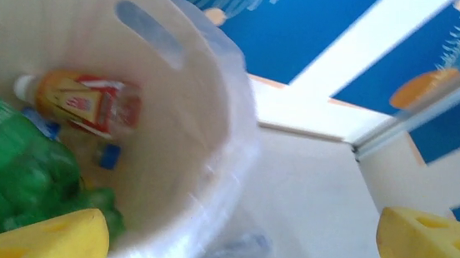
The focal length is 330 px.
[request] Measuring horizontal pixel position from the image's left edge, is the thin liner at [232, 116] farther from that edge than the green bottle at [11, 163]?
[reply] yes
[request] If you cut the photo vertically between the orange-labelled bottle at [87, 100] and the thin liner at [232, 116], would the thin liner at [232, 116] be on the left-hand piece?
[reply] no
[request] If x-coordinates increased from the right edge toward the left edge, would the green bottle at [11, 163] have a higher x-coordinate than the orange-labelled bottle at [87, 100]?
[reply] yes
